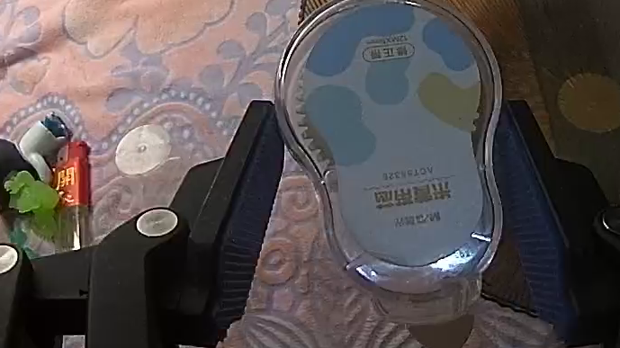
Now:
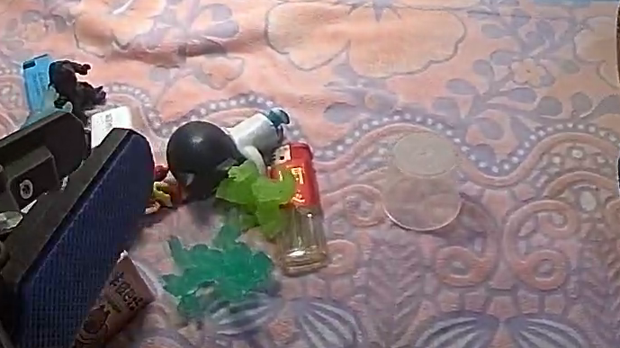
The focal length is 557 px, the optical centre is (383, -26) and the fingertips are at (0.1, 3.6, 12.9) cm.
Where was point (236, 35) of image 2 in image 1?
[39, 37]
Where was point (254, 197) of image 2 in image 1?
[27, 205]
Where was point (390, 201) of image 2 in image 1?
[147, 191]
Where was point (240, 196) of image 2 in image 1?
[21, 205]
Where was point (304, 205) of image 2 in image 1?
[74, 205]
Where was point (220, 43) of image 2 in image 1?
[28, 48]
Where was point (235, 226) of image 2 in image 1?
[18, 234]
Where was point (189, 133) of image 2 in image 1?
out of view
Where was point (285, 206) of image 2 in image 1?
[57, 208]
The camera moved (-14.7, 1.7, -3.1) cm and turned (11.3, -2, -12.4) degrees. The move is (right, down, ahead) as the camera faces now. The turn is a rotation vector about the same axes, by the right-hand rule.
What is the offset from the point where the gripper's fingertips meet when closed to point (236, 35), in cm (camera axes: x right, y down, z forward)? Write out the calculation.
In image 1: (39, 37)
Lens distortion: too large to triangulate
Depth ≈ 37.8 cm
Right of the camera ≈ -10.3 cm
Down from the camera ≈ 4.3 cm
Offset = (right, down, depth) - fingertips = (-10.3, 4.3, 37.8) - (0.1, 3.6, 12.9) = (-10.4, 0.7, 24.9) cm
Between the fingers? no
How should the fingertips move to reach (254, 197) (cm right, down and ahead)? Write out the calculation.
In image 1: (27, 205)
Lens distortion: too large to triangulate
Depth ≈ 25.5 cm
Right of the camera ≈ -6.4 cm
Down from the camera ≈ 11.0 cm
Offset = (right, down, depth) - fingertips = (-6.4, 11.0, 25.5) - (0.1, 3.6, 12.9) = (-6.5, 7.4, 12.6) cm
Between the fingers? no
